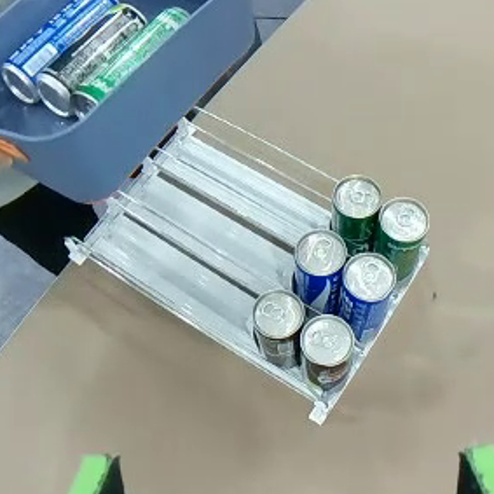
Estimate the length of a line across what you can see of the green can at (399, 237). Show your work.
Actual size ~ 4.4 cm
Edge pixels: (379, 230), (420, 244)
Size in pixels = sqrt((420 - 379)**2 + (244 - 230)**2) = 43 px
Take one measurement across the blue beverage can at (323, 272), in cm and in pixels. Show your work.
Actual size ~ 4.4 cm
Edge pixels: (295, 272), (341, 272)
Size in pixels = 341 - 295 = 46 px
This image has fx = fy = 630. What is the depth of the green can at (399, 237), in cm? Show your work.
Distance = focal length * actual size / size in pixels = 630 * 4.4 / 43 = 64.5 cm
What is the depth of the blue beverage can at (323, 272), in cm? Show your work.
Distance = focal length * actual size / size in pixels = 630 * 4.4 / 46 = 60.3 cm
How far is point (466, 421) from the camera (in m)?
0.685
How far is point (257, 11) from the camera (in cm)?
217.0
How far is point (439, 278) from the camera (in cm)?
75.7
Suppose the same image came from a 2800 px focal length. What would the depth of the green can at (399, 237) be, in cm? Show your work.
Distance = focal length * actual size / size in pixels = 2800 * 4.4 / 43 = 286.5 cm
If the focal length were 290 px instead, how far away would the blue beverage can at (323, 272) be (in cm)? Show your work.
Distance = focal length * actual size / size in pixels = 290 * 4.4 / 46 = 27.7 cm
